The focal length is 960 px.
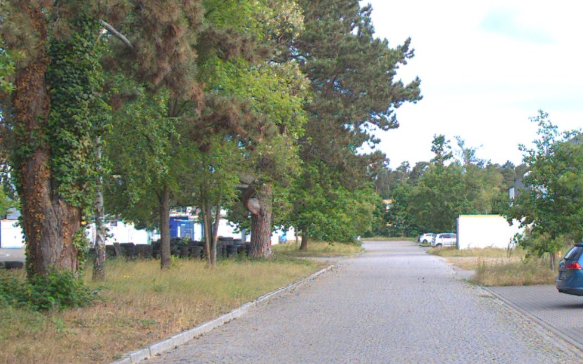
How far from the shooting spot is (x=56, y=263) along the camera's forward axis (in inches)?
639

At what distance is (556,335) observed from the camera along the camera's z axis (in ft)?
51.7

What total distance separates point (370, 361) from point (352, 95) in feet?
85.3

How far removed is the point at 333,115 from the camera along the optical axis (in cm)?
3596

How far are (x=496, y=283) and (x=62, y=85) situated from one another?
18.4 metres

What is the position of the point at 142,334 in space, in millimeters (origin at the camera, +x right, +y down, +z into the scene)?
(-2149, 2107, 14221)

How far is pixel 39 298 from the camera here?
15.5 m

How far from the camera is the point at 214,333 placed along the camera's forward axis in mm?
16428

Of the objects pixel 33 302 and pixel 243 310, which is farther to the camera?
pixel 243 310

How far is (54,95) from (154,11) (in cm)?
517

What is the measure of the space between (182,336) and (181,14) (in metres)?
5.04

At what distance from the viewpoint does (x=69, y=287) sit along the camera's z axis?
51.8 ft

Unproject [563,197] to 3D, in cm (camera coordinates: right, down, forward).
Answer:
(964, 49, 3344)

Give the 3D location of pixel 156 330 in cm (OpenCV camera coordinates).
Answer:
(-204, 215, 1482)

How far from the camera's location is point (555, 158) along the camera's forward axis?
105 feet

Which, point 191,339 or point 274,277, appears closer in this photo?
point 191,339

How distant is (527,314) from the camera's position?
66.3 ft

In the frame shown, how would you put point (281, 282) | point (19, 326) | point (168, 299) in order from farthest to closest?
point (281, 282) > point (168, 299) > point (19, 326)

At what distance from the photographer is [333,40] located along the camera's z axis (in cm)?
3899

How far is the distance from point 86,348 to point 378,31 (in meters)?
26.5

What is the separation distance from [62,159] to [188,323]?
3.29 metres

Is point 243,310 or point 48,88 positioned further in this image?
point 243,310

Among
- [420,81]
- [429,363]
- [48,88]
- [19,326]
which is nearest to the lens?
[429,363]
